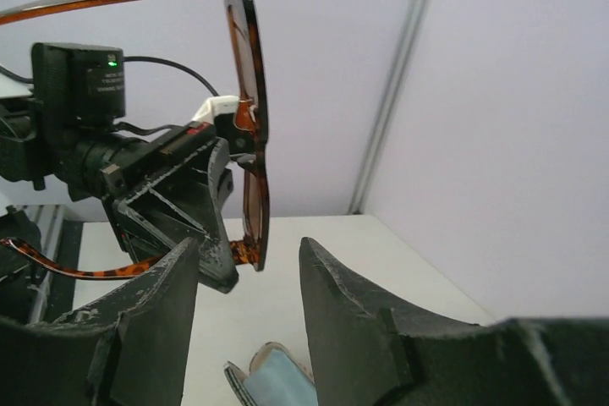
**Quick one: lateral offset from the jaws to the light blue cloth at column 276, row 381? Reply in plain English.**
Close to 2.9 cm to the right.

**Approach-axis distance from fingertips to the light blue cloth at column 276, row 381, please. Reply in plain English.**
Around 2.7 cm forward.

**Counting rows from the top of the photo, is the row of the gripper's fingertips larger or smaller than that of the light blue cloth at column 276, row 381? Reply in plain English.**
The row number is smaller for the gripper's fingertips.

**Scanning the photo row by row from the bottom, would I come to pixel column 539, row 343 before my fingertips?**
Yes.

